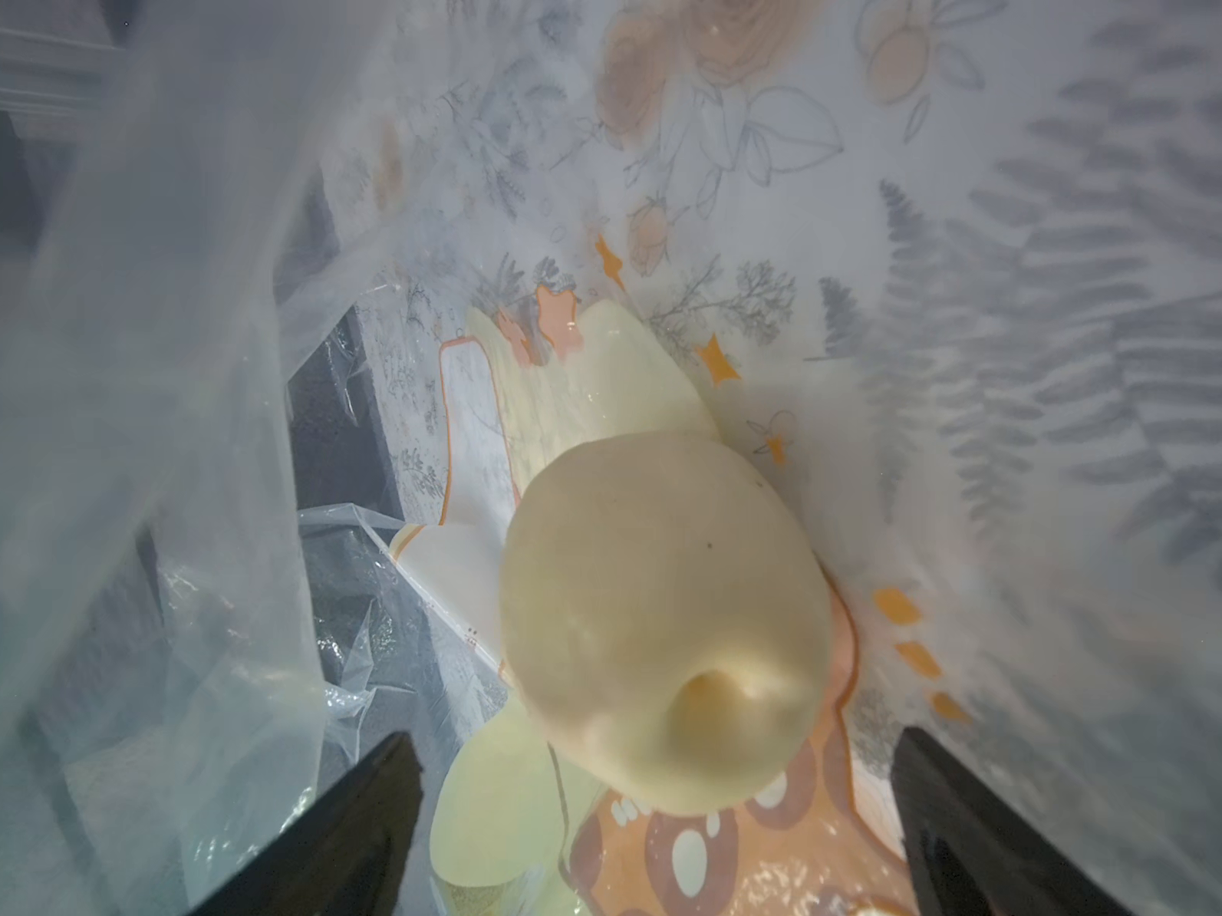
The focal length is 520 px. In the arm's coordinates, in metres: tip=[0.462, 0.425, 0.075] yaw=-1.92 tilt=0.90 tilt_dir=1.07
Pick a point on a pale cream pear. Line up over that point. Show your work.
Pale cream pear: pixel (662, 623)
Spot straight below the gripper: (745, 691)
Gap right in the image ~ -0.009 m
Gap up in the image ~ 0.018 m
Image right, in the arm's axes = (cos(yaw), sin(yaw)) = (cos(-1.92), sin(-1.92)) = (-0.342, -0.940)
Image up, in the arm's axes = (-sin(yaw), cos(yaw)) = (0.940, -0.342)
Move = gap right * image right + gap up * image up = -0.009 * (-0.342, -0.940) + 0.018 * (0.940, -0.342) = (0.020, 0.002) m
Target = tip + move = (0.462, 0.425) + (0.020, 0.002) = (0.482, 0.427) m
Length of the move = sqrt(0.020**2 + 0.002**2) = 0.02010 m
Lined up before the move (within 0.02 m)? 0.02010 >= 0.02, so no
